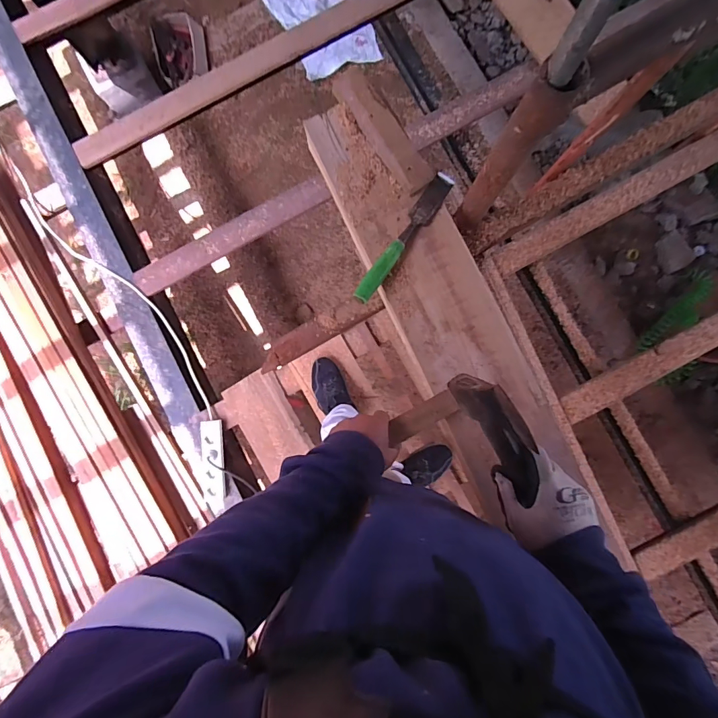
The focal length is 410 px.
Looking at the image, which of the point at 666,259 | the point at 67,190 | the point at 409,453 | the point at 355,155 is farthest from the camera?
the point at 666,259

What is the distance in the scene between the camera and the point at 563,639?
0.921ft

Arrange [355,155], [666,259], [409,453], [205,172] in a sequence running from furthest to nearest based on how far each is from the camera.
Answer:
1. [205,172]
2. [666,259]
3. [409,453]
4. [355,155]

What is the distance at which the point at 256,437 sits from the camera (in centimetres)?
132.0

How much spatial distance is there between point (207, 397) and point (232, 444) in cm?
27.9

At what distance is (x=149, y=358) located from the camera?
4.515 feet

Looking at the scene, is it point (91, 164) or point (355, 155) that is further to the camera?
point (91, 164)

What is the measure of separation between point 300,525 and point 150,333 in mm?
1198

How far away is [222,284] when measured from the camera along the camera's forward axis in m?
2.410

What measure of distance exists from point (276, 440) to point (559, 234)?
3.766 feet

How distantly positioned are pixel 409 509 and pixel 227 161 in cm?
268.9

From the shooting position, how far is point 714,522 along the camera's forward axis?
127.9 centimetres

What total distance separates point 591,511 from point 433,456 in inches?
33.20

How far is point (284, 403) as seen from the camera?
1.313 meters

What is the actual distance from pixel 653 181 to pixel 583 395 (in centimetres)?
75.2

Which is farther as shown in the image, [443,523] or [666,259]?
[666,259]

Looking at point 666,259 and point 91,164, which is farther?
point 666,259

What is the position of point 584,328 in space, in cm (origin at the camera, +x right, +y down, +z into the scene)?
(132.0, -17.9, 240.6)

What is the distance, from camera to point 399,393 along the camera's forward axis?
4.342 ft

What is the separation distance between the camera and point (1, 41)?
5.070ft

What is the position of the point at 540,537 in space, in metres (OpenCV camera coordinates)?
(0.181, 0.179, 0.412)

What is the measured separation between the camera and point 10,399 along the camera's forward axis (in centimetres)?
146.6

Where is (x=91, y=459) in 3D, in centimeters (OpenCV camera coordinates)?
(-86.5, 32.5, 133.1)
